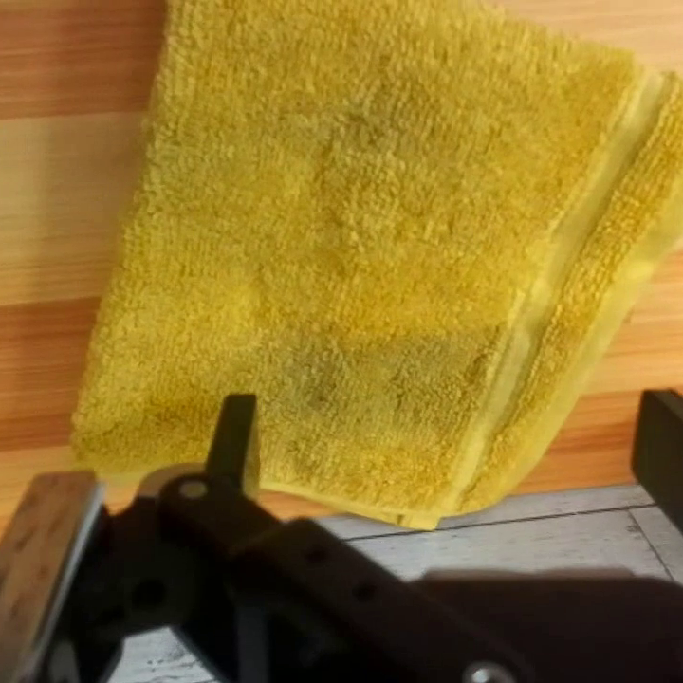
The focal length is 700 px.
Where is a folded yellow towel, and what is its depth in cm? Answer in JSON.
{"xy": [376, 236], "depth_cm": 21.3}
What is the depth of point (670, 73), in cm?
20.0
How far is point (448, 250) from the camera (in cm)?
21.9
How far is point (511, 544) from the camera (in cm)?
27.3
